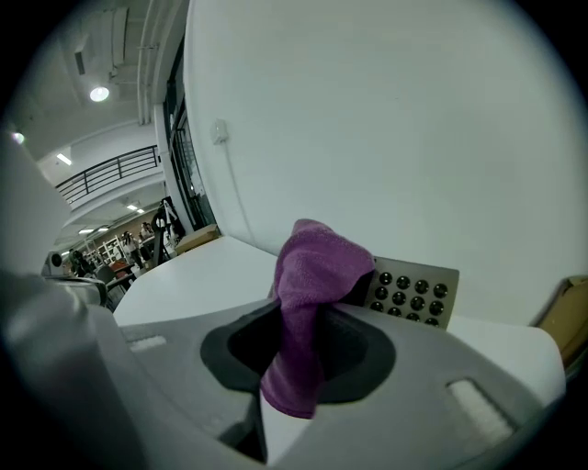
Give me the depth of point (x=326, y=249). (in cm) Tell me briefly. The camera is 9.9 cm from point (x=326, y=249).
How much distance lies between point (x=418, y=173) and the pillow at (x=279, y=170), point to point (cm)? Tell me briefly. I'd need a view that shows the pillow, and this one doesn't.
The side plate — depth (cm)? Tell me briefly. This photo doesn't show any side plate.
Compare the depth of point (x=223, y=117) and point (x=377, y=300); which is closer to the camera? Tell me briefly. It looks like point (x=377, y=300) is nearer.
